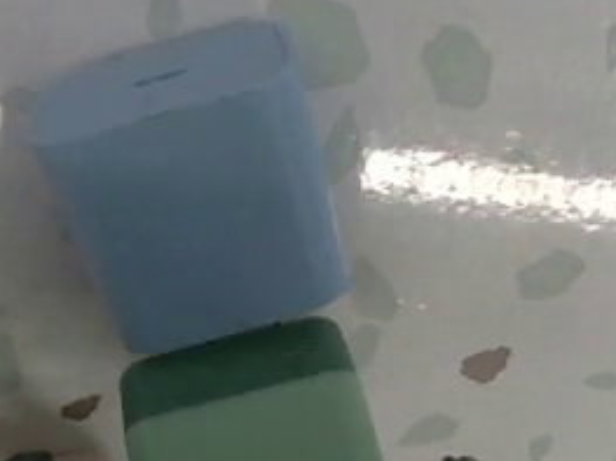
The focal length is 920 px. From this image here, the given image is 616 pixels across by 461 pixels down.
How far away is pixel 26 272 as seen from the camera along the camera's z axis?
6.83 inches

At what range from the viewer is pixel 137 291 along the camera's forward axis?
0.141 metres

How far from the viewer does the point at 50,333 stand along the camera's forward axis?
17.9 cm

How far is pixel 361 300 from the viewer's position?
18.5 centimetres

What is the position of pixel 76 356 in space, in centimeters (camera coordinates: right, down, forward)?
(-4.7, 2.6, 18.2)

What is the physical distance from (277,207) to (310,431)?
34 mm

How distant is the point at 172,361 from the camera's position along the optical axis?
14.8 cm

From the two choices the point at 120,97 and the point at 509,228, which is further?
the point at 509,228

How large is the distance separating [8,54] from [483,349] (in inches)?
4.33

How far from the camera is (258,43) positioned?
0.485 ft

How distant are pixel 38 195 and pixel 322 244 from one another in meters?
0.057

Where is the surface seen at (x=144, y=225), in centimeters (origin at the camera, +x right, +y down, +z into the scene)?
(-2.5, 0.0, 13.8)

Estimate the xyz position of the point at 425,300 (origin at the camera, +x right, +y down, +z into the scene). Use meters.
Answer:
(0.024, 0.015, 0.187)

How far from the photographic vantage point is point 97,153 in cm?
13.3

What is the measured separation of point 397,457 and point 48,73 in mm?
110

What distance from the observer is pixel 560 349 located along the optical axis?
196 mm

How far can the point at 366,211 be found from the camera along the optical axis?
177 mm

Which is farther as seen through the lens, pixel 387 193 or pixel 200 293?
pixel 387 193

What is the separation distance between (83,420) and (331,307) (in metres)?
0.057

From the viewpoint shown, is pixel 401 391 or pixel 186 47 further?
pixel 401 391
